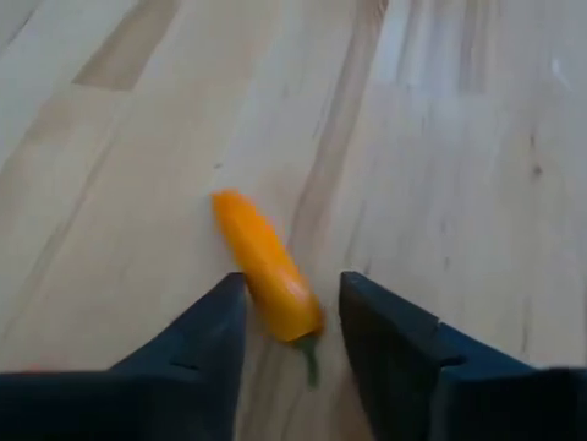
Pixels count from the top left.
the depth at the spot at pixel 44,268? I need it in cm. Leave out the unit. 12.8
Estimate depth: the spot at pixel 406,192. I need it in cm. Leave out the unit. 12.7
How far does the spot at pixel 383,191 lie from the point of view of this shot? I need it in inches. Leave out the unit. 5.0
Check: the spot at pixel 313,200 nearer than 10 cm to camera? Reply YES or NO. NO
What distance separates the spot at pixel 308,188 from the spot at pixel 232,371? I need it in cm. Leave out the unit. 6.9
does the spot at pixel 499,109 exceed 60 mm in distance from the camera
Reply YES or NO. YES
